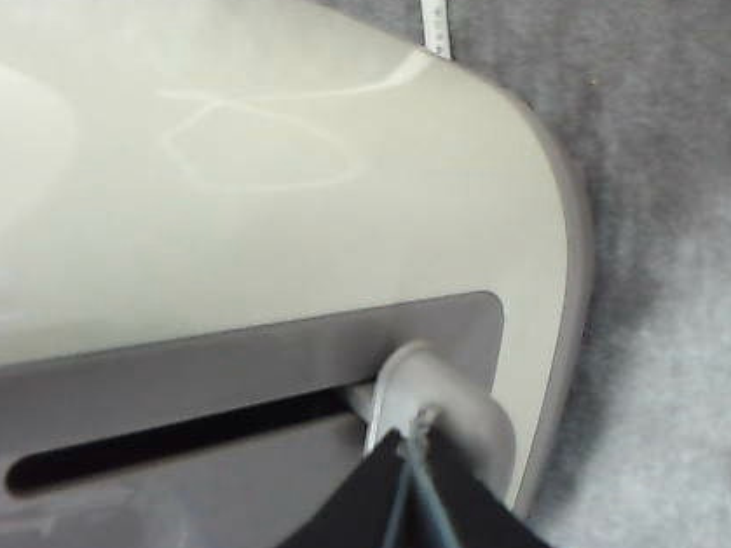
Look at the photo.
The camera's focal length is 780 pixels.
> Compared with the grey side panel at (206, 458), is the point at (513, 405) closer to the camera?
no
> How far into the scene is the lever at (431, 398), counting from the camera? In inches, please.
5.1 inches
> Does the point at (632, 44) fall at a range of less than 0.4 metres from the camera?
yes
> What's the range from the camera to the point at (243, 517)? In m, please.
0.137 metres
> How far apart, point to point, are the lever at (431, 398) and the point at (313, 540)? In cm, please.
4.4 centimetres
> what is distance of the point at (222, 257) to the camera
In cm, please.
12.2 centimetres
